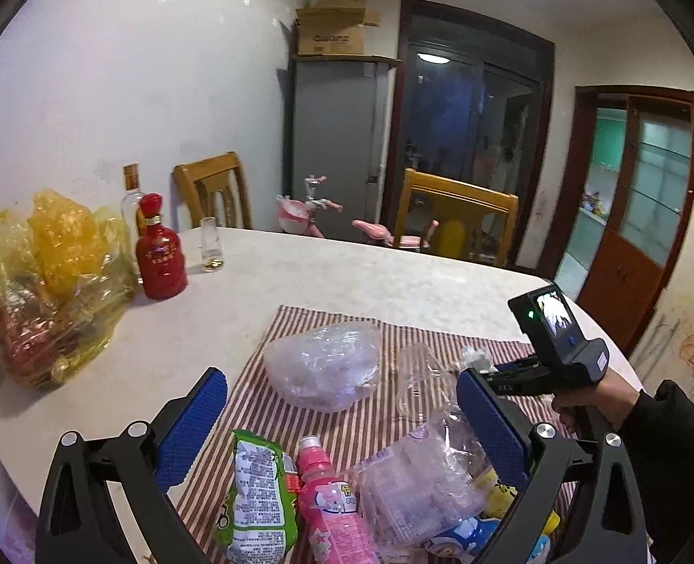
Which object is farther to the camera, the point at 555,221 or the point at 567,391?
the point at 555,221

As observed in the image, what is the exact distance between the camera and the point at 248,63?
3.312ft

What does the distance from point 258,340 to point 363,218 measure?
62.10 inches

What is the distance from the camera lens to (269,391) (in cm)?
33.0

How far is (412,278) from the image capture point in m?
0.620

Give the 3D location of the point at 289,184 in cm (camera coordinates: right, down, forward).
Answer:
(-40.4, -69.6, 191.9)

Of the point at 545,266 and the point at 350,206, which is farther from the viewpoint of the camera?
the point at 545,266

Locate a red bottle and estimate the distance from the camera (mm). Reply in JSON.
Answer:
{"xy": [160, 254], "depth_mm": 431}

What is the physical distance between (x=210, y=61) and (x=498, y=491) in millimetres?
1353

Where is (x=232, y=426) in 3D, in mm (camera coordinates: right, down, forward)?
(-131, 165, 276)

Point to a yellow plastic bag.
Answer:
(43,282)

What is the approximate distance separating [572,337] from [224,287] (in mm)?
557

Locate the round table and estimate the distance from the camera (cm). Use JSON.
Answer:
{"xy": [388, 277], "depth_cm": 61.4}

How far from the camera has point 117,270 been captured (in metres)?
0.376

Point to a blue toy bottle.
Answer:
(462, 535)

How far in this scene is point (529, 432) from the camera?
66mm

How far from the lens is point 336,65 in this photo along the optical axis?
1.385m

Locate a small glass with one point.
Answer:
[211, 250]

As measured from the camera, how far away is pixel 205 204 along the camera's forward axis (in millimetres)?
932

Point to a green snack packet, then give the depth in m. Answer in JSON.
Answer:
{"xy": [254, 498], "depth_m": 0.162}

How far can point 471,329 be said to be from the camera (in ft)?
1.572

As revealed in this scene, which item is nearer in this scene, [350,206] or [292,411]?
[292,411]

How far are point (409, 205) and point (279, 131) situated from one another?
3.938 feet
